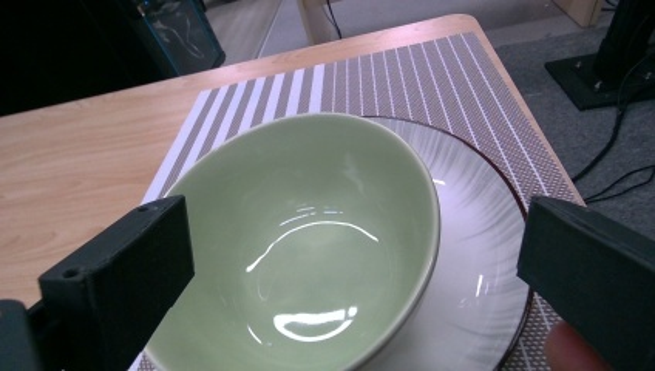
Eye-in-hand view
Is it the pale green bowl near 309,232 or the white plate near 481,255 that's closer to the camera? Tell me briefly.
The white plate, it seems.
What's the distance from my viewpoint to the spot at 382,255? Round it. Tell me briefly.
Approximately 17 cm.
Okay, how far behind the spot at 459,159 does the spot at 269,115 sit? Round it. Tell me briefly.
13 cm farther.
